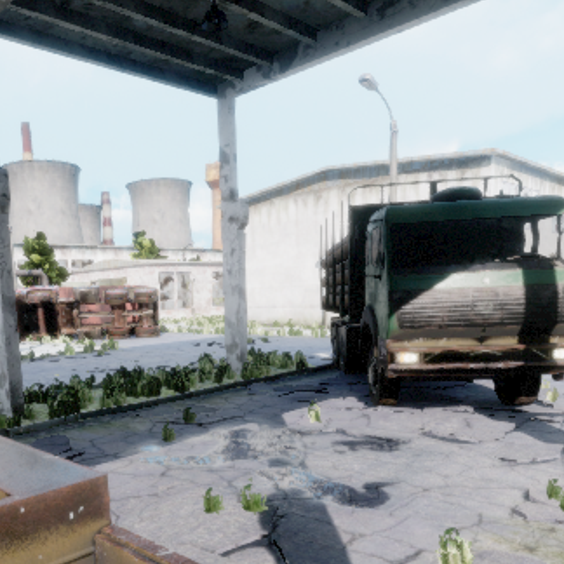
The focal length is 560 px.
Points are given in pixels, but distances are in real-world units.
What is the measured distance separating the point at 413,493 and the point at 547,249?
32.3m

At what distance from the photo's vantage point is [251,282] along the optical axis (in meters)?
37.4

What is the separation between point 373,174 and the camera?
32264mm

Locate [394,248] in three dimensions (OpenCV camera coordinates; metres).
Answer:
(2.20, -0.58, 12.50)

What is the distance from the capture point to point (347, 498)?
6154 millimetres

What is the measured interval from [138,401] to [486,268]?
7281 mm

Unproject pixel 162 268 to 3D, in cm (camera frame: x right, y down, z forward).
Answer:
(-1014, -92, 4639)

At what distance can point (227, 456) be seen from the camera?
7.70 metres

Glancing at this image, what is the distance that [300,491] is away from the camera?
20.8ft

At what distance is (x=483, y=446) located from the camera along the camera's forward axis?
837 centimetres

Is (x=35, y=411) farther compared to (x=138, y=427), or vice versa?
(x=35, y=411)

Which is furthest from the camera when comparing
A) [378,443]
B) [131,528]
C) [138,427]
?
[138,427]

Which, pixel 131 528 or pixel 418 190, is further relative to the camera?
pixel 418 190

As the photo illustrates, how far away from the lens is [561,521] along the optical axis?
18.5 feet

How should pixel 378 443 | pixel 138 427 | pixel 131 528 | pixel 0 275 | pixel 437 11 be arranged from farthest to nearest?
pixel 437 11 > pixel 0 275 > pixel 138 427 > pixel 378 443 > pixel 131 528

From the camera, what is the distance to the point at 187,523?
524 cm

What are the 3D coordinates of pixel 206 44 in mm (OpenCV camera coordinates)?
(-1842, -5198, 13487)

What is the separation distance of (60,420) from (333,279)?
7.83 metres

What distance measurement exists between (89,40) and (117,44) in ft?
2.15

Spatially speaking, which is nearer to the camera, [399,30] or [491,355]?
[491,355]

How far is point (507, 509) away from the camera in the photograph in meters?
5.97

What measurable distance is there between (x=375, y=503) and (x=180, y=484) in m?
2.29

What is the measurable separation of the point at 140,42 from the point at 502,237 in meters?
8.66
